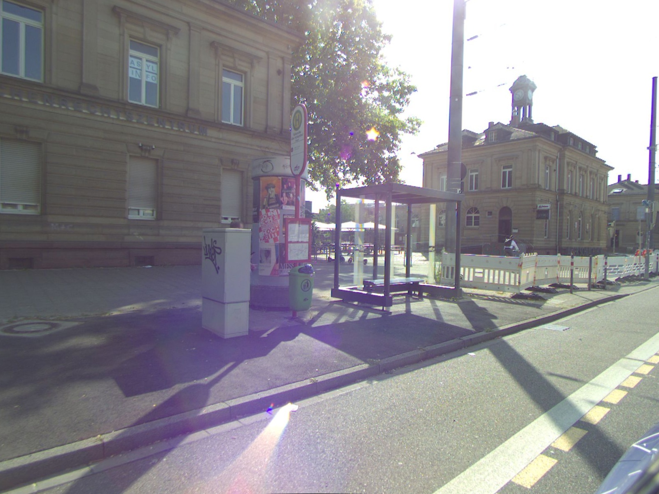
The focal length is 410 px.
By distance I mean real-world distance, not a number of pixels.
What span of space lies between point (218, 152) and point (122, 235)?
15.4 feet

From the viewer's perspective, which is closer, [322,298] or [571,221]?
[322,298]

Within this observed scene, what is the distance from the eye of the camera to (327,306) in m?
8.13

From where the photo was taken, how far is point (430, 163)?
1760 inches

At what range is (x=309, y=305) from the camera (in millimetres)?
7294

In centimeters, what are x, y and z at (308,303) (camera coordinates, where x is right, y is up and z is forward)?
(-43, -108, 815)

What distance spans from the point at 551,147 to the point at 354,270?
30650 mm

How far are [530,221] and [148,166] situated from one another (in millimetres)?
33068

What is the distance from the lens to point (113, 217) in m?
13.3

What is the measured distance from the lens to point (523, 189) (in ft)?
122

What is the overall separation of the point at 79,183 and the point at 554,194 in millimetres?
38963

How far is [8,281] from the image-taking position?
9.26 metres

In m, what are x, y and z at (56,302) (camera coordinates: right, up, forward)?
(-5.06, -0.99, 7.43)

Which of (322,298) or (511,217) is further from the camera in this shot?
(511,217)

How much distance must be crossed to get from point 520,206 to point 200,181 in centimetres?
3132

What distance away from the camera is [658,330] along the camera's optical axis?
744 cm

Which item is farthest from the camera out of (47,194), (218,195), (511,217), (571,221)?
(571,221)

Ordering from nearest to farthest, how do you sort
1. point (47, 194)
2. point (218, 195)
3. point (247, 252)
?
point (247, 252) → point (47, 194) → point (218, 195)

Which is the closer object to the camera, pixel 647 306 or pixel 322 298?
pixel 322 298

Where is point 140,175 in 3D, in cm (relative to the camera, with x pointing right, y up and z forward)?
(-665, 241, 1411)

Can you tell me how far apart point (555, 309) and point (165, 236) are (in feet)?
40.0

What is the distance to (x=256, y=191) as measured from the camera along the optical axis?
25.4 feet

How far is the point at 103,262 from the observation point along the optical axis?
13.1 meters
